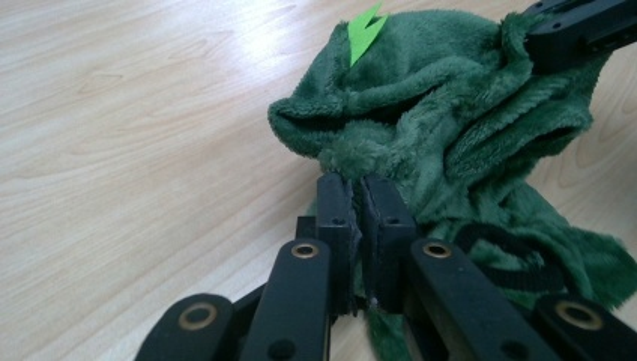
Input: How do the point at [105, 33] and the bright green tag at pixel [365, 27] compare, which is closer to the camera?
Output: the bright green tag at pixel [365, 27]
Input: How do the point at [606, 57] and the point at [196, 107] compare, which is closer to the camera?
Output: the point at [606, 57]
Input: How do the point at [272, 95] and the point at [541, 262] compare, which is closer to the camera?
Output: the point at [541, 262]
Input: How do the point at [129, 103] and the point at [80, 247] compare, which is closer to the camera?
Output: the point at [80, 247]
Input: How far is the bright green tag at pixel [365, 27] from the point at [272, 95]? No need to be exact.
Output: roughly 115 mm
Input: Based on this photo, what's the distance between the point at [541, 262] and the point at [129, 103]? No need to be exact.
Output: roughly 276 mm
